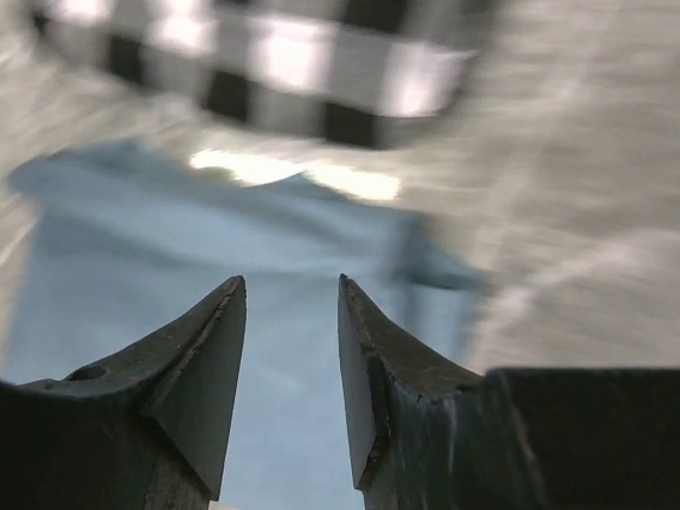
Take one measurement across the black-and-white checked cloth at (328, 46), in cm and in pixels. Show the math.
Physical size ≈ 27.9 cm
Edges: (50, 46), (481, 46)
Size in the image = 481 - 50 = 431 px
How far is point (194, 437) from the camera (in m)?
0.088
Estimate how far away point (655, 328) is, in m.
0.245
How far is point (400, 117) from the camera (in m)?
0.259
